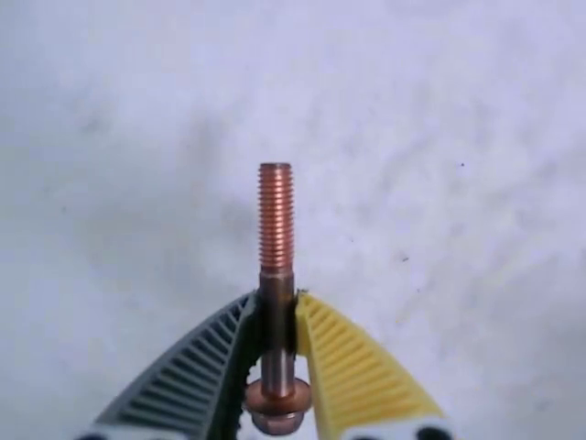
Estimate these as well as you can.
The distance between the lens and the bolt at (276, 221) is 11.1 centimetres.
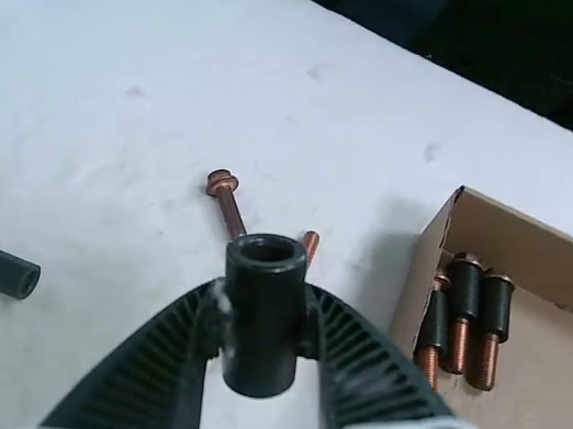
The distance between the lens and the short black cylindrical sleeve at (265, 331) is 11.6 centimetres.
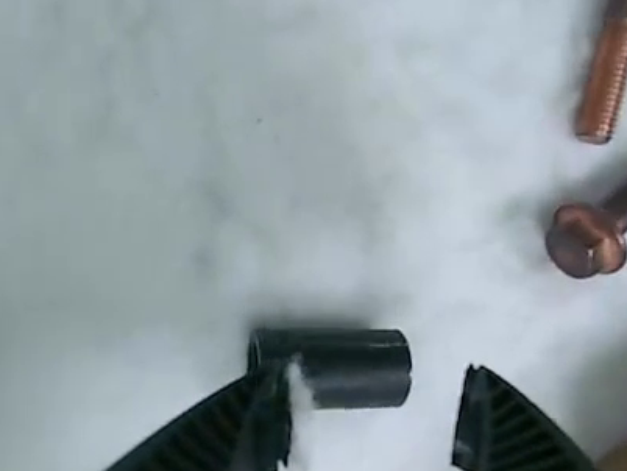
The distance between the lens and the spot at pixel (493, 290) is 17.2 centimetres.
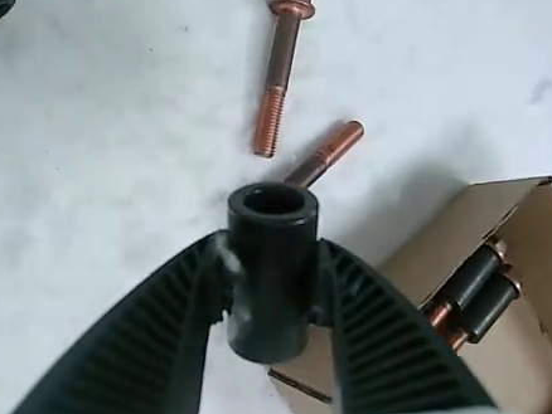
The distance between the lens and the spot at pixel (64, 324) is 23.3 centimetres.
